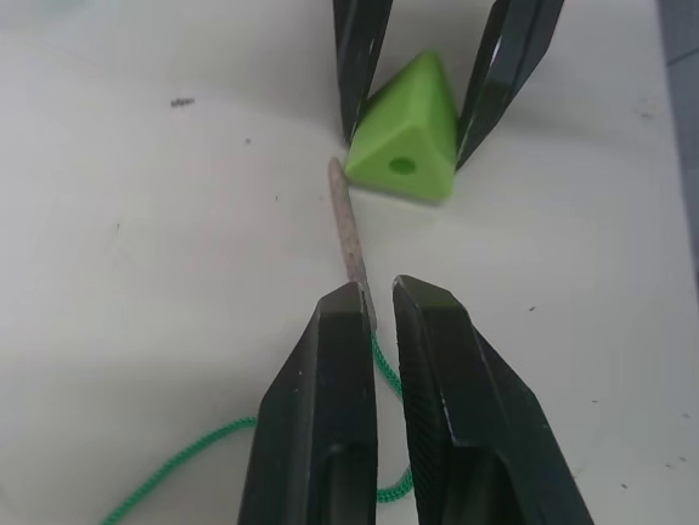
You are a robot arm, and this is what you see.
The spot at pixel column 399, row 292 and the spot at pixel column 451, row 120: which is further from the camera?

the spot at pixel column 451, row 120

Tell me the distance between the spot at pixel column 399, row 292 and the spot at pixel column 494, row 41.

0.079 m

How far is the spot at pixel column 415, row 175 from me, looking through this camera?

0.130 m

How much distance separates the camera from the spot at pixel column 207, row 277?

0.127 m

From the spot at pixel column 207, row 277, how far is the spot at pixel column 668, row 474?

0.128 m

